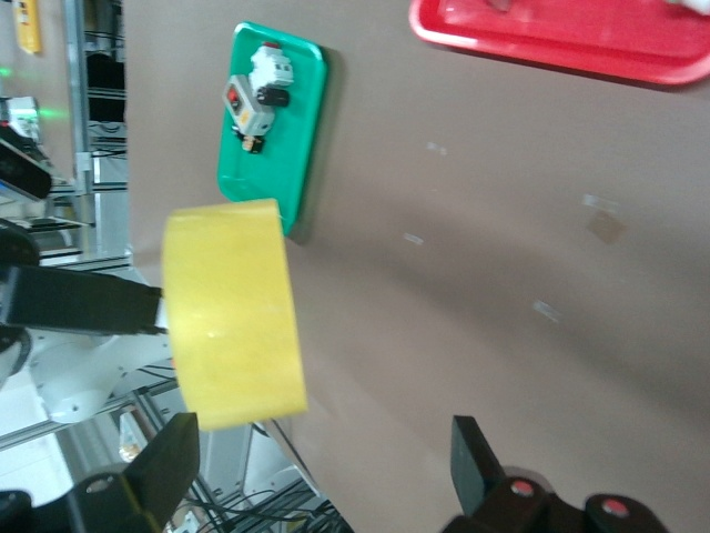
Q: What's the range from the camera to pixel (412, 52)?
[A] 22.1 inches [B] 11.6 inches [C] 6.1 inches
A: A
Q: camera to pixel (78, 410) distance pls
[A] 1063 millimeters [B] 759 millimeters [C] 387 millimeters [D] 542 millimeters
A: B
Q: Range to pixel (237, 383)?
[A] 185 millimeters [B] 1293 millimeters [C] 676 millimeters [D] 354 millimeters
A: A
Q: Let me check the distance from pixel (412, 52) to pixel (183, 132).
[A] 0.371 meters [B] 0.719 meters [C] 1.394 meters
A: B
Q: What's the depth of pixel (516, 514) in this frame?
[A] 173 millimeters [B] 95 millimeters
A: B
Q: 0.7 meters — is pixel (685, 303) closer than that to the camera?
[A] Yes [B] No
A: A
